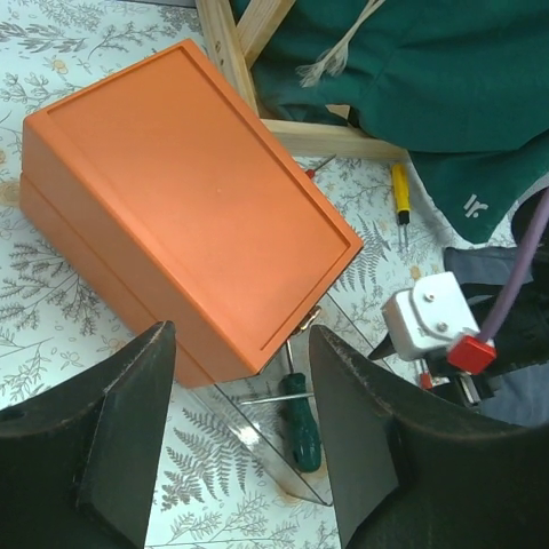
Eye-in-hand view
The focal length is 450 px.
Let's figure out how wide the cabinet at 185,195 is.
The physical width of the cabinet at 185,195 comes out to 227 mm.
